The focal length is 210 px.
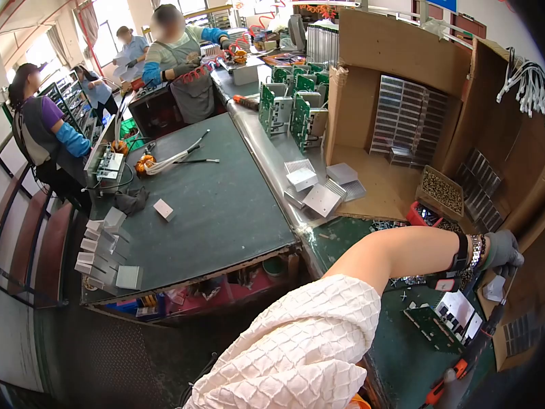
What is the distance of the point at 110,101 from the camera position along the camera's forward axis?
194.8cm

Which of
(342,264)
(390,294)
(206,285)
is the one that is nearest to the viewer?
(342,264)

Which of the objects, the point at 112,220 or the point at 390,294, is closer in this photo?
the point at 390,294

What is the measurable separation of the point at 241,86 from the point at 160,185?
0.866 meters

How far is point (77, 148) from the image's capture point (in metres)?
0.766

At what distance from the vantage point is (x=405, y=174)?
64.0 cm

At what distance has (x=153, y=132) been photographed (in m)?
1.899

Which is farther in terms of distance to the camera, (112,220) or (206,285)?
(206,285)

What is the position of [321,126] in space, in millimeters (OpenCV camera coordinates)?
(178, -276, 696)

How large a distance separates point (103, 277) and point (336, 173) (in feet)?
2.499

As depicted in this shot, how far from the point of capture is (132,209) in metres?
0.622

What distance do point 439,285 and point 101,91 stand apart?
3.260 meters

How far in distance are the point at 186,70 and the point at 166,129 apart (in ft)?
3.422

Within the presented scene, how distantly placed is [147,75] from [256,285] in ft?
4.540

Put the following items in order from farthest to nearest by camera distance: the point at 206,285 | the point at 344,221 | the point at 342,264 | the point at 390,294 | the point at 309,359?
the point at 206,285 → the point at 344,221 → the point at 390,294 → the point at 342,264 → the point at 309,359

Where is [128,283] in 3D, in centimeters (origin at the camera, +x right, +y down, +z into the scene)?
(-40.7, 23.5, 46.8)

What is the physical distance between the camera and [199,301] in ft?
2.684

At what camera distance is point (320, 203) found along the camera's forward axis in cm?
54.9

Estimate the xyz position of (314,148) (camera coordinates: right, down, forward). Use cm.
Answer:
(16.3, -21.4, 78.2)

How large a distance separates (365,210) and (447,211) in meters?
0.263

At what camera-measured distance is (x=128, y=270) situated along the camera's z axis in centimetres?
49.0

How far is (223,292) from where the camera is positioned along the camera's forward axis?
32.88 inches

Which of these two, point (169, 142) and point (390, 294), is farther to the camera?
point (169, 142)
